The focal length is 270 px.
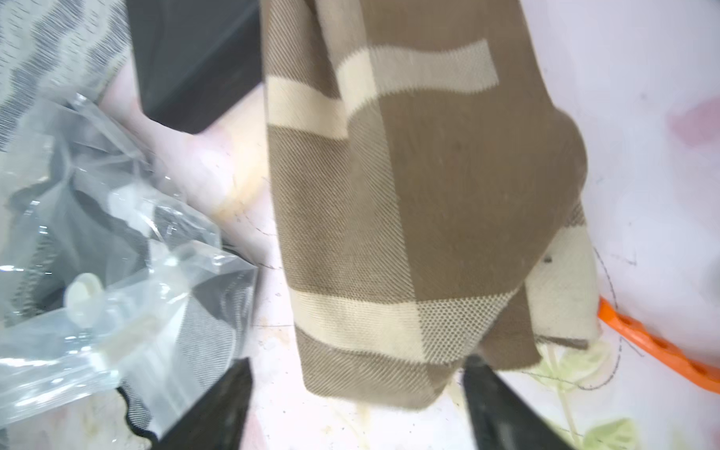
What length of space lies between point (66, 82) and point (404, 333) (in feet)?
2.07

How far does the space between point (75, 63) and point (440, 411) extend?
655mm

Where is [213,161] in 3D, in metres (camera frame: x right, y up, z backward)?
(-0.172, 0.070, -0.306)

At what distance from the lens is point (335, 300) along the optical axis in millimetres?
160

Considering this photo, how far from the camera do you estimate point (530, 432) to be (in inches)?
2.51

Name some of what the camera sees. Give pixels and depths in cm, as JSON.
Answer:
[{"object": "orange strip", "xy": [655, 350], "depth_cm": 13.9}]

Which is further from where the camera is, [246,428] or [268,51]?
[246,428]

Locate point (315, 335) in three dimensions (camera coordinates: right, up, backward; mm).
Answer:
(-29, -65, -169)

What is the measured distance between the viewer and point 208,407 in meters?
0.07

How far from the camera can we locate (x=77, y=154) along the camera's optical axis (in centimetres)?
33.6

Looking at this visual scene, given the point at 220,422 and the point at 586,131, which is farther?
the point at 586,131

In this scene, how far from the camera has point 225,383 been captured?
79mm

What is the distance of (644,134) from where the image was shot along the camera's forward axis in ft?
0.51

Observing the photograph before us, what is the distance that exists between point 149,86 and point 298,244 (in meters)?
0.23

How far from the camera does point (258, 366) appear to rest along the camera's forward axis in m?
0.27

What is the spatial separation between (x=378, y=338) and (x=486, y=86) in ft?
0.48

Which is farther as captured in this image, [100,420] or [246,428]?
[100,420]

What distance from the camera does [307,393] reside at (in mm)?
240
